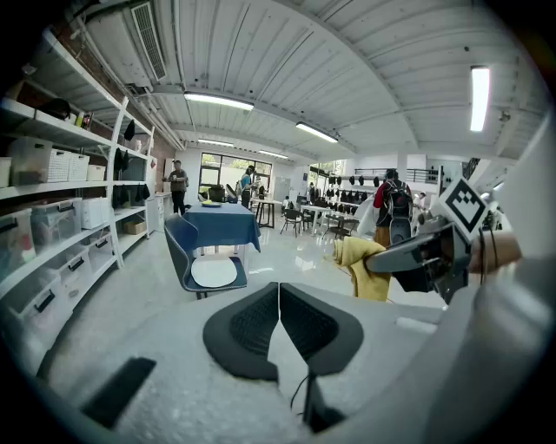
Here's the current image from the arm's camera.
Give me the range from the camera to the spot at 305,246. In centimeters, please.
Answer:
It's roughly 266.0 cm from the lens.
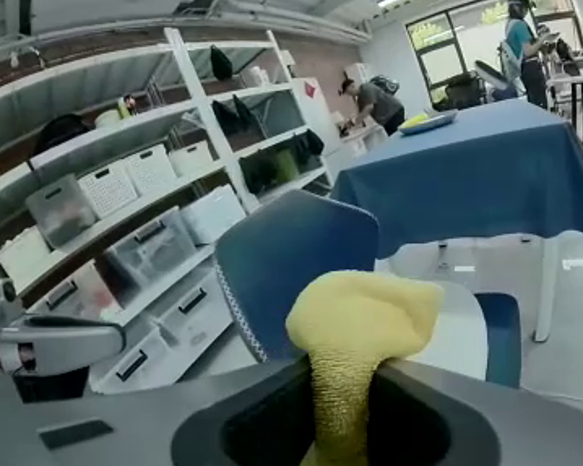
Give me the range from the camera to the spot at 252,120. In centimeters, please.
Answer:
It's roughly 170.0 cm from the lens.
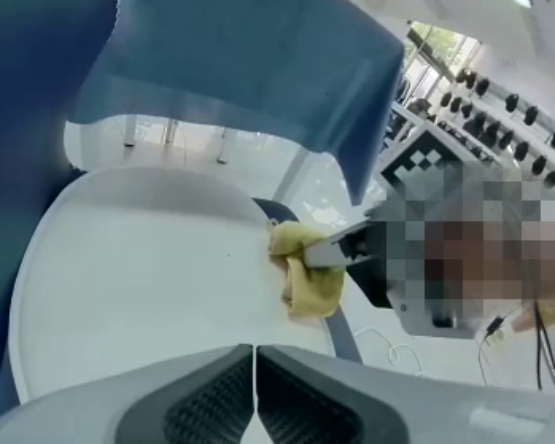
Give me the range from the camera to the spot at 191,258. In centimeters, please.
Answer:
It's roughly 24.6 cm from the lens.
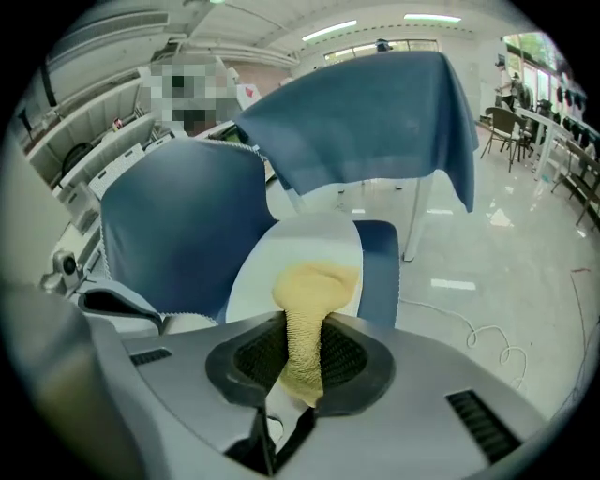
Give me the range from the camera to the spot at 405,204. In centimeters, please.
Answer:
It's roughly 86.8 cm from the lens.
